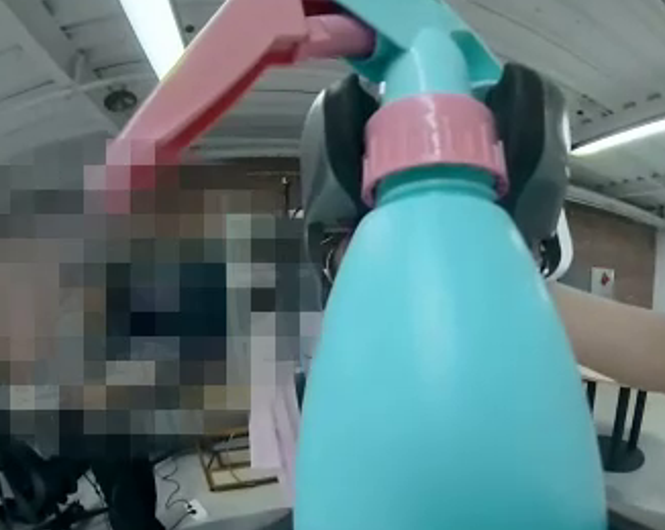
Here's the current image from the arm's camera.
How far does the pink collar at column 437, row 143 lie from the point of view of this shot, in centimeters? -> Approximately 8.7 cm.
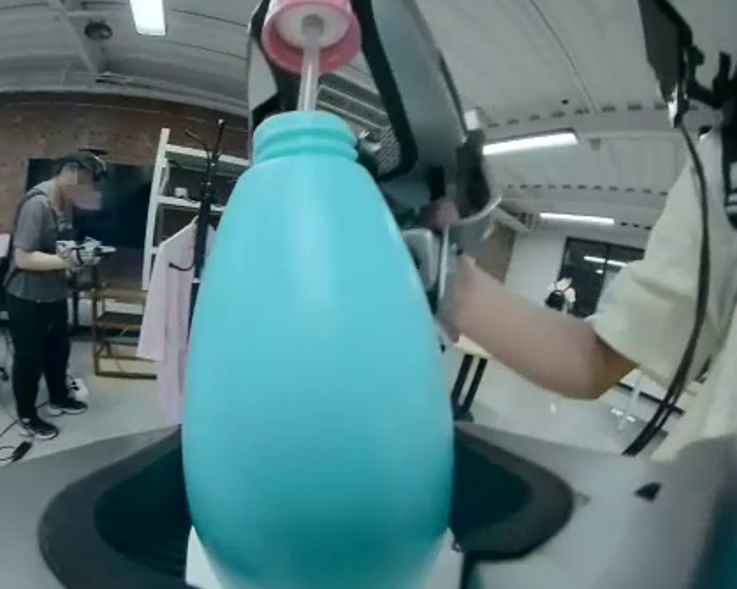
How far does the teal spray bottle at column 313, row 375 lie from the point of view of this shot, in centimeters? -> Approximately 5.9 cm.
